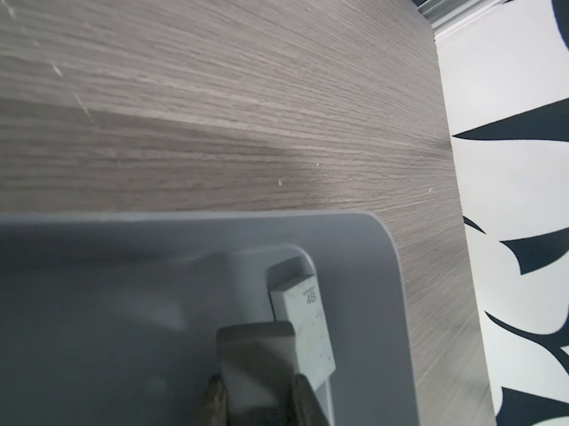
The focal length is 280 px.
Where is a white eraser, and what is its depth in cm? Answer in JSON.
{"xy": [296, 300], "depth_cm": 12.0}
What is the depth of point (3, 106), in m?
0.073
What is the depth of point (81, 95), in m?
0.085
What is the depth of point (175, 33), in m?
0.109
